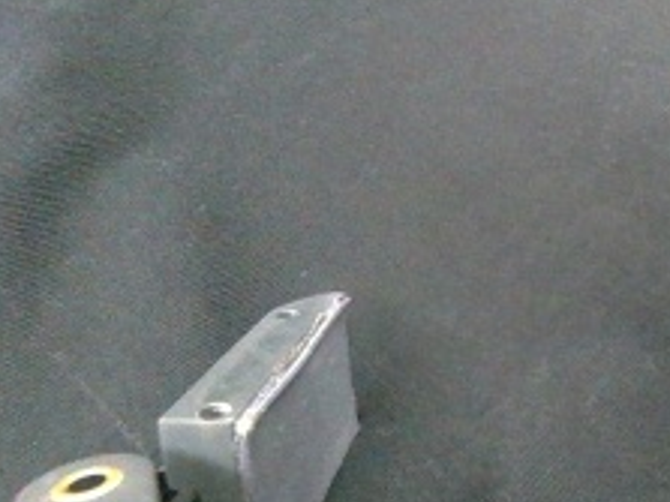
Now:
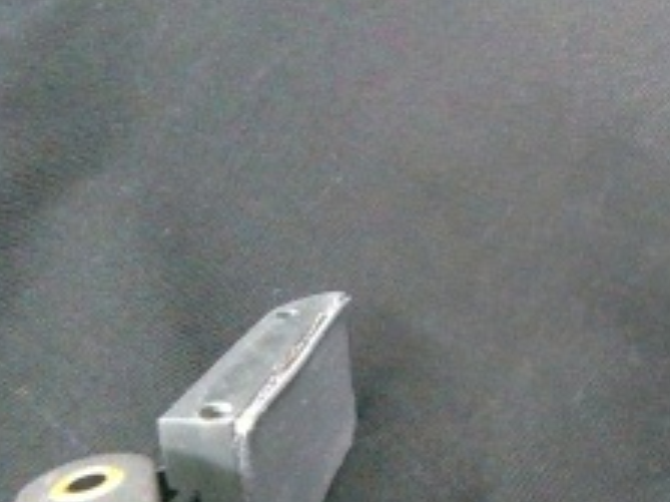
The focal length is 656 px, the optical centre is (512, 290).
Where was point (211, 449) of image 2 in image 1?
moved
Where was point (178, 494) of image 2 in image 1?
on the gripper
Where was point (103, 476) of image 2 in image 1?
on the gripper
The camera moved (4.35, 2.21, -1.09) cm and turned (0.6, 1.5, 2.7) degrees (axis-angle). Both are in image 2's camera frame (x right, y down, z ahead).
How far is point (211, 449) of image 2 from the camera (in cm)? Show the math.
Same point in image 1: it moved, so can't triangulate
Depth by eye ≈ 6.7 cm
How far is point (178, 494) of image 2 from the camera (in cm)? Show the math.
Same point in image 1: it moves with the camera, so can't triangulate
Depth by eye ≈ 6.7 cm
